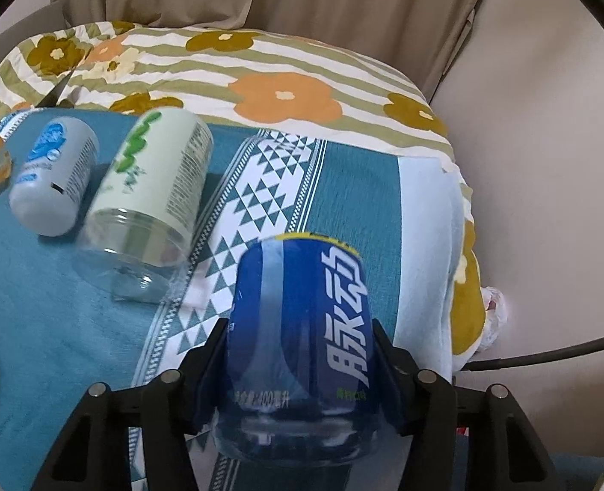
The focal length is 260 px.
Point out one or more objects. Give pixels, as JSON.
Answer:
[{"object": "pale blue cup", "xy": [54, 180]}, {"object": "blue-labelled clear cup", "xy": [296, 343]}]

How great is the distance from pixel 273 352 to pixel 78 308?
0.456 feet

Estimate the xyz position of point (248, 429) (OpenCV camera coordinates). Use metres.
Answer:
(-0.016, 0.055, 0.064)

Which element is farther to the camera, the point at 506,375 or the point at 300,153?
the point at 506,375

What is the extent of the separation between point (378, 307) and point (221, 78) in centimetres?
69.2

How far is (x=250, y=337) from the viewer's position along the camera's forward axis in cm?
8.6

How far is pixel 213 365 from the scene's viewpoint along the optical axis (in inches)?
3.12

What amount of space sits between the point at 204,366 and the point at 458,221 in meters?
0.170

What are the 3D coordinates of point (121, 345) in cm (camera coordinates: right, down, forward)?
(-10.4, 5.6, 11.7)

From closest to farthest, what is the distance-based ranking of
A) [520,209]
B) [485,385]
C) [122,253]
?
[122,253]
[485,385]
[520,209]

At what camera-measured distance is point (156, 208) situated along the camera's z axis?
0.103 meters

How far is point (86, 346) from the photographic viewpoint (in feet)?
0.360

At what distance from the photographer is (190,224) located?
0.124m

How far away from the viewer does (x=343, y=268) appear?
101 millimetres

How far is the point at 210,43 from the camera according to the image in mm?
666

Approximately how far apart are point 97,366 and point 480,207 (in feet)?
2.810

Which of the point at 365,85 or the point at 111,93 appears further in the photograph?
the point at 365,85

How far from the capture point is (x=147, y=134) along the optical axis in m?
0.118
